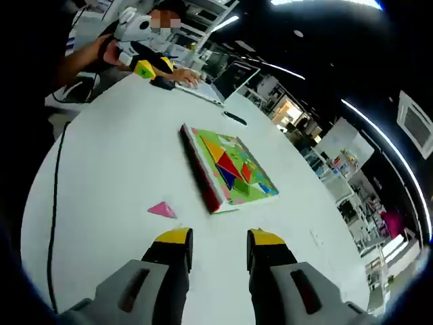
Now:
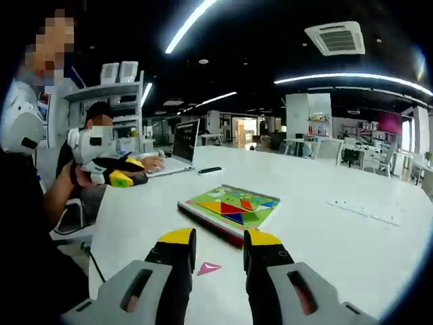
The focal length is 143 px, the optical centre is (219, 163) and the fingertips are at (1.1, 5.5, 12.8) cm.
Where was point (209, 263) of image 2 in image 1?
[168, 206]
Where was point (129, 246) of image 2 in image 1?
[111, 138]
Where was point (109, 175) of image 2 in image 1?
[138, 61]
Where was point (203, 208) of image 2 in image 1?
[204, 144]
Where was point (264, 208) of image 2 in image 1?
[260, 190]
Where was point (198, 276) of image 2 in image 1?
[148, 213]
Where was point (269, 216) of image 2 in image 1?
[259, 200]
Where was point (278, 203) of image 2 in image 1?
[274, 194]
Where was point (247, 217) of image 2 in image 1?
[238, 185]
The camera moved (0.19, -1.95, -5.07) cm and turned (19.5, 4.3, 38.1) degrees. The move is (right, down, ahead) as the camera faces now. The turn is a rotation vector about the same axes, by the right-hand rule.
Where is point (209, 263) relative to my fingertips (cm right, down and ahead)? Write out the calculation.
Match in image 1: (168, 206)
Lens distortion: too large to triangulate
Estimated depth ≈ 19.3 cm
Right of the camera ≈ -1.6 cm
Down from the camera ≈ 16.3 cm
Offset = (right, down, depth) - fingertips = (-1.6, 16.3, 19.3) - (1.1, 5.5, 12.8) = (-2.7, 10.8, 6.5) cm
Between the fingers? no
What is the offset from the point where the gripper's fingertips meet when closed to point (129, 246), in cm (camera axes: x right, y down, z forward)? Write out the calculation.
Match in image 1: (111, 138)
Lens distortion: too large to triangulate
Estimated depth ≈ 20.8 cm
Right of the camera ≈ -17.8 cm
Down from the camera ≈ 16.3 cm
Offset = (right, down, depth) - fingertips = (-17.8, 16.3, 20.8) - (1.1, 5.5, 12.8) = (-18.9, 10.8, 8.0) cm
Between the fingers? no
